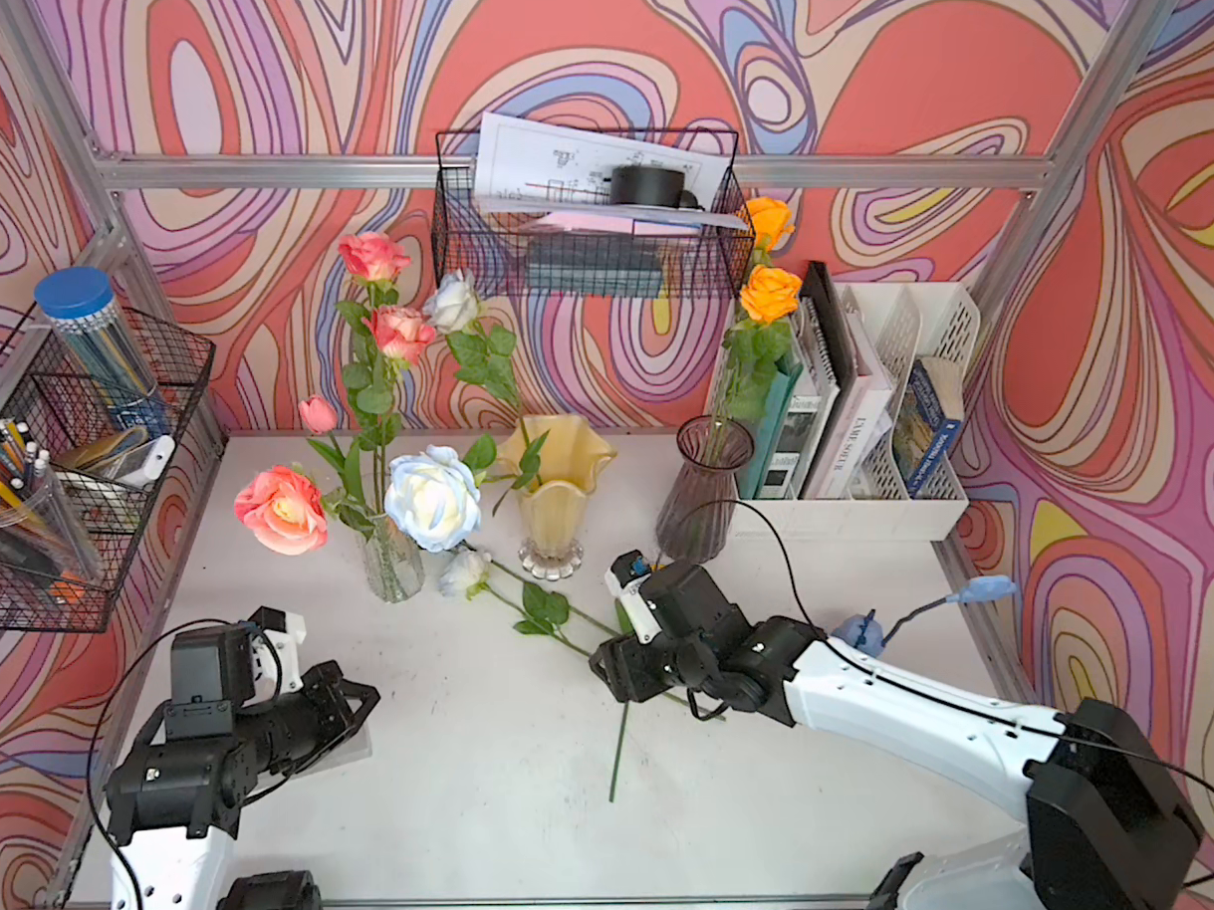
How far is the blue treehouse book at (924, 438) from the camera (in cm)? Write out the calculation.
Opposite edges: (907, 493), (940, 384)
Actual size ≈ 16.1 cm
Size in pixels = √((940 - 907)² + (493 - 384)²) = 114 px
Focal length ≈ 730 px
Depth = focal length × actual size / size in pixels = 730 × 16.1 / 114 = 103.1 cm
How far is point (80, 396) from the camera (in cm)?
77.2
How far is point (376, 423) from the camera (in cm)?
86.7
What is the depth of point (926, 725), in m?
0.51
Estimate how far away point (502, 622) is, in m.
1.00
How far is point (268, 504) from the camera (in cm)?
59.6
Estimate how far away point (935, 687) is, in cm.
51.9
